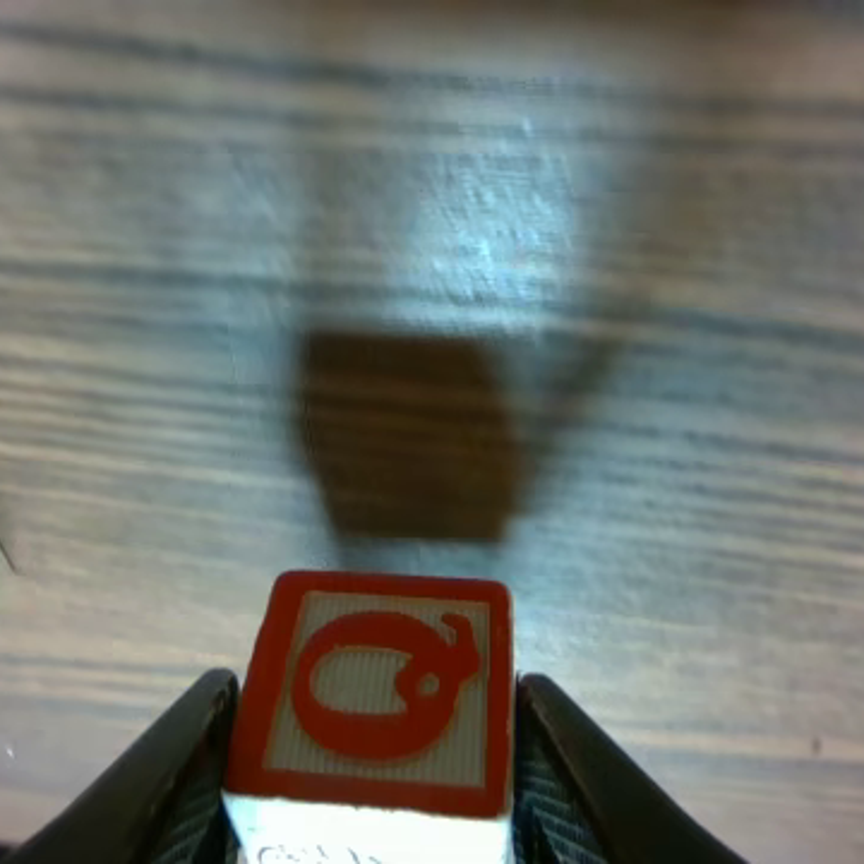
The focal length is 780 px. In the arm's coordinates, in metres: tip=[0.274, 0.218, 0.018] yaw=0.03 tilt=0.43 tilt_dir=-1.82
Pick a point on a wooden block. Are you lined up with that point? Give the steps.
Wooden block: pixel (368, 769)
Where the gripper would land: (396, 544)
Error right in the image: about 0.001 m
Error up in the image: about 0.013 m (measured in the arm's xy plane; from this camera angle, the point appears below the landing spot)
Image right, in the arm's axes = (cos(yaw), sin(yaw)) = (cos(0.03), sin(0.03)) = (1.000, 0.030)
Image up, in the arm's axes = (-sin(yaw), cos(yaw)) = (-0.030, 1.000)
Move = error right * image right + error up * image up = 0.001 * (1.000, 0.030) + 0.013 * (-0.030, 1.000) = (0.001, 0.013) m
New position = tip + move = (0.274, 0.218) + (0.001, 0.013) = (0.275, 0.231) m
Distance to move = sqrt(0.001^2 + 0.013^2) = 0.013 m
Lined up (within 0.02 m)? 0.013 < 0.02, so yes
